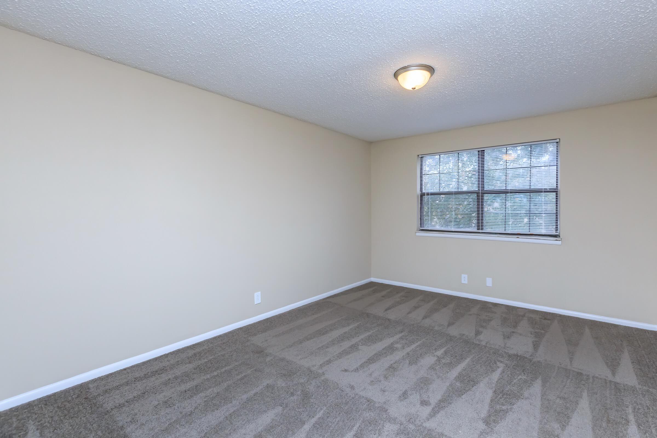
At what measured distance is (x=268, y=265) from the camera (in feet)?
12.0

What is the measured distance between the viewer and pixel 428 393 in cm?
212

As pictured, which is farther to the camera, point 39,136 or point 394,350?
point 394,350

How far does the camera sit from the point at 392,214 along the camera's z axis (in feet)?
16.5

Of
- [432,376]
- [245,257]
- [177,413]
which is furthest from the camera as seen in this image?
[245,257]

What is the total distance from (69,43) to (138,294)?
193 cm

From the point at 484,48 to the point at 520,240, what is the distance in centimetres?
263

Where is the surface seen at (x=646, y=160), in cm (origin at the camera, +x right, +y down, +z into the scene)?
(332, -61, 319)

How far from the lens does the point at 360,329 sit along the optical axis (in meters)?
3.25

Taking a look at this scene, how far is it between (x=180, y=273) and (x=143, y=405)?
1.12m

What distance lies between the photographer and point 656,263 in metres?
3.16

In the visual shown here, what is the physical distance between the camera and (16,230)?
202 cm

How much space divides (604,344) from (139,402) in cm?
392

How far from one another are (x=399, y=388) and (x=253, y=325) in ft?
5.94

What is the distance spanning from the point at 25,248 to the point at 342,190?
3.53 m

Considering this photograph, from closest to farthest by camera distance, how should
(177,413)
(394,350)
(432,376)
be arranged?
(177,413)
(432,376)
(394,350)

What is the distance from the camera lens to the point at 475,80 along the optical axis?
2.73 metres

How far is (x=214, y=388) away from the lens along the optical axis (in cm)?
219

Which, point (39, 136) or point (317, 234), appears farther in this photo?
point (317, 234)

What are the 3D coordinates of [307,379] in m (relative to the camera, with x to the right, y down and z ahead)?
(-0.16, 1.21, 2.31)

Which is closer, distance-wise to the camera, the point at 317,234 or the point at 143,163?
the point at 143,163

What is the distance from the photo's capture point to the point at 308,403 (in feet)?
6.63

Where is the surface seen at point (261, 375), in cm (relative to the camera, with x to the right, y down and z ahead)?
(-52, 121, 236)
